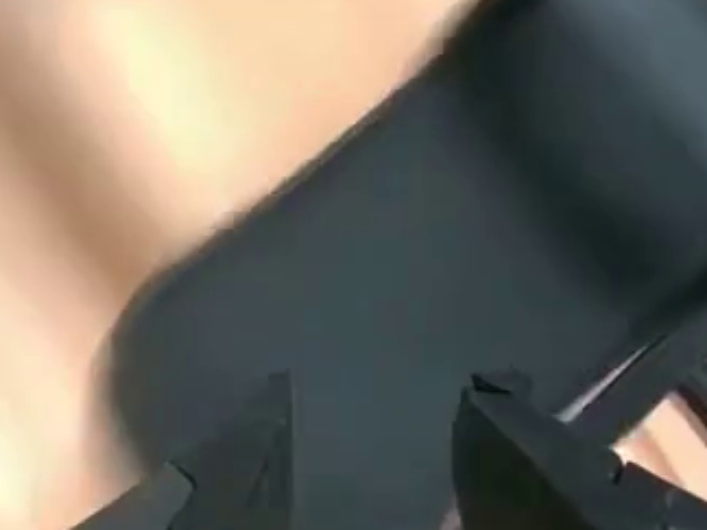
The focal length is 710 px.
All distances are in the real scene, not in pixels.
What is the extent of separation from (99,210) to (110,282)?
0.035 meters

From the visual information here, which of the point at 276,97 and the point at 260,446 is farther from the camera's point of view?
the point at 276,97

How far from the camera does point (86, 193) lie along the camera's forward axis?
0.317 metres

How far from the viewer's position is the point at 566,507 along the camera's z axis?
68 mm

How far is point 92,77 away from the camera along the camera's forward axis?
338mm

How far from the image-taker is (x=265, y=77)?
0.375 m

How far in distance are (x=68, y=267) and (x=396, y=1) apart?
25.0 centimetres

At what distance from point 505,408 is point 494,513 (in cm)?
1.3

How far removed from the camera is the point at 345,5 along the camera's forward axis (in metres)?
0.413

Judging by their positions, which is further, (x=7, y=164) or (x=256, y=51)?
(x=256, y=51)

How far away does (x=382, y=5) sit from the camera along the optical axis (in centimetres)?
42.2

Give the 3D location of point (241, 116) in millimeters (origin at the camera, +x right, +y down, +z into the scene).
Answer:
(-58, -76, 362)

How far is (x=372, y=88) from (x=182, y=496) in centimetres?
35.6

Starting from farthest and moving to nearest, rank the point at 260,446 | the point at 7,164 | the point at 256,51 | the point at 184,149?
the point at 256,51 > the point at 184,149 > the point at 7,164 > the point at 260,446

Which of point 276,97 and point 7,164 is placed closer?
point 7,164

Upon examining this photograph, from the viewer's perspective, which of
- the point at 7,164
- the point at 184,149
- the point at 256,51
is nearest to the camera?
the point at 7,164

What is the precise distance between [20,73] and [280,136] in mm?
128

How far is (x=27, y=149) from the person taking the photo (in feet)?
1.028

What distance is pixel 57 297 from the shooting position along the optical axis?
11.67 inches

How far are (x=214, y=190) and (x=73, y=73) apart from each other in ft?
0.292

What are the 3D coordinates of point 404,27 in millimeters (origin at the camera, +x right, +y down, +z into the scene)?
(30, -140, 422)

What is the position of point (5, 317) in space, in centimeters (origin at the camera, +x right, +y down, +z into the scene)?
(-14.5, 2.2, 28.5)

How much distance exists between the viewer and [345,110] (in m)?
0.387
